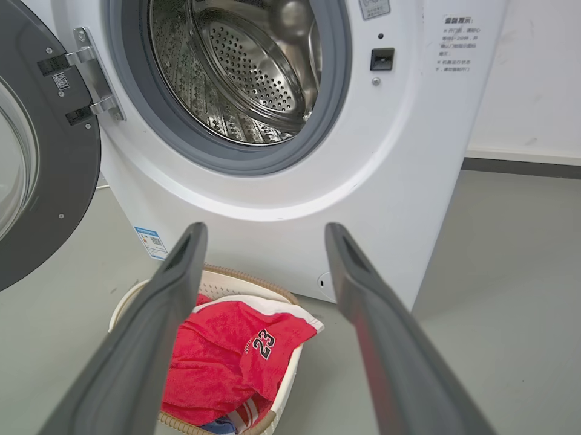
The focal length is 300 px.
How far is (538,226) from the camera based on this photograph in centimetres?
77.6

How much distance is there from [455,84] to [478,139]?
2.342 ft

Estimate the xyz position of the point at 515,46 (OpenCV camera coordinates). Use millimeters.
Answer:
(531, -404, 731)

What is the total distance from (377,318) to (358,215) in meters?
0.371

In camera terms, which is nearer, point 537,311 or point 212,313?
point 212,313

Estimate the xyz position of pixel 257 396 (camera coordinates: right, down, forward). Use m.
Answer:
(-0.052, 0.279, 0.460)

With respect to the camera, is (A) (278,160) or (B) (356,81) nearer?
(B) (356,81)

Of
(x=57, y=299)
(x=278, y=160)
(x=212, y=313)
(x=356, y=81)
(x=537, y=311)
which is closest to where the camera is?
(x=356, y=81)

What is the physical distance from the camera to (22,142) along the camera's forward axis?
0.362m

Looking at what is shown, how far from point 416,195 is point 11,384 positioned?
84.2 cm

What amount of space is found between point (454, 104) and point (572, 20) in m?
0.662

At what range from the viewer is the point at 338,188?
1.440 feet

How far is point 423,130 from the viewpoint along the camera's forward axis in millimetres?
335

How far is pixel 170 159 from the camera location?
0.505 meters

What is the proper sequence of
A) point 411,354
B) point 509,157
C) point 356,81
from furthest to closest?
point 509,157
point 356,81
point 411,354

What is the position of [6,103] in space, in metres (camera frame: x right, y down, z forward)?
(-0.362, -0.147, 0.336)

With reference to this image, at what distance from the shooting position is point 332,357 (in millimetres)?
570

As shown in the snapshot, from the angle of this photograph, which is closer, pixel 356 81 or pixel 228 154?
pixel 356 81

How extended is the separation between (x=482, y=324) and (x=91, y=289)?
2.919 feet

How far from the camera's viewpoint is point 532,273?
677 millimetres

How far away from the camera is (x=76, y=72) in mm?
394

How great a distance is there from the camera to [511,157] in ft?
2.956

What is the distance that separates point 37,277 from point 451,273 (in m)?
1.067
